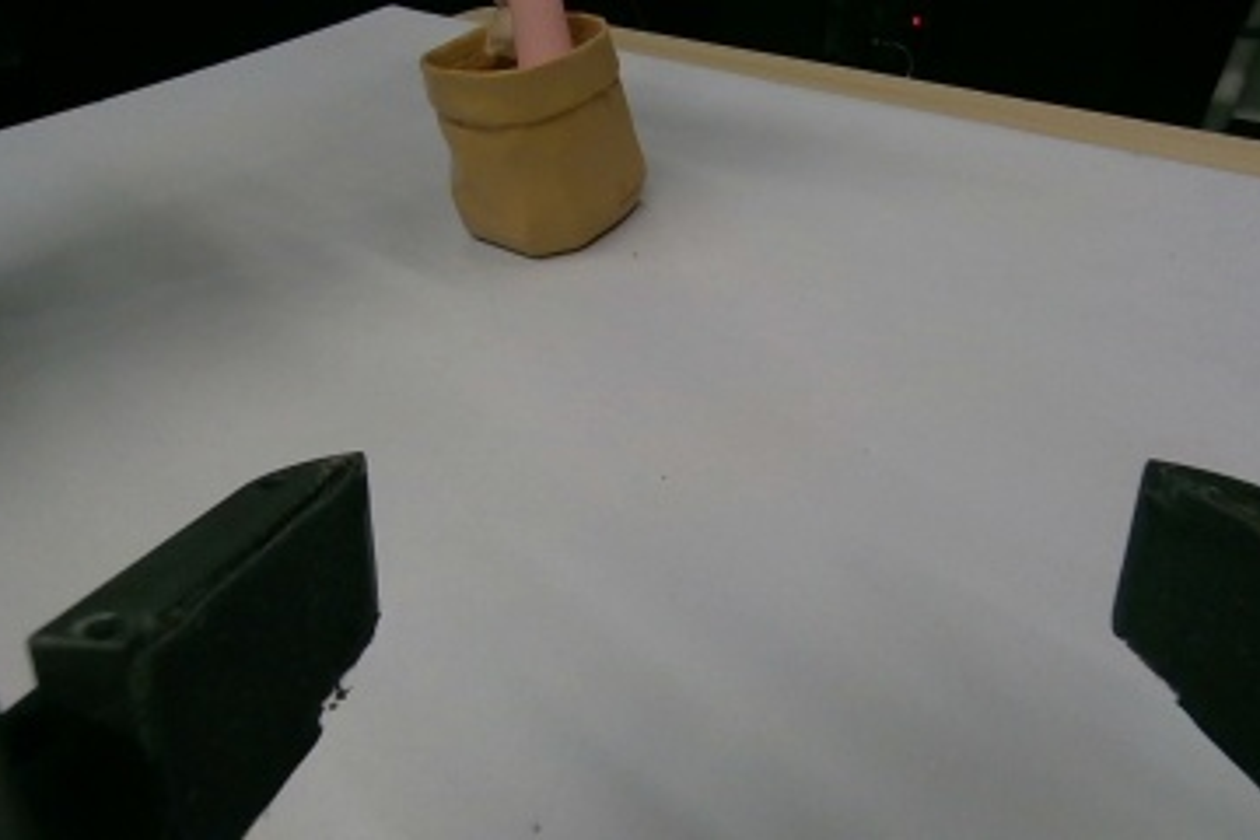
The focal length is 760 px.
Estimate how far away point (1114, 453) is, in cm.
21.8
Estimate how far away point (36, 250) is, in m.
0.366
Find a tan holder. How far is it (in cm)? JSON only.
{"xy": [533, 134], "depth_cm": 28.6}
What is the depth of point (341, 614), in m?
0.083
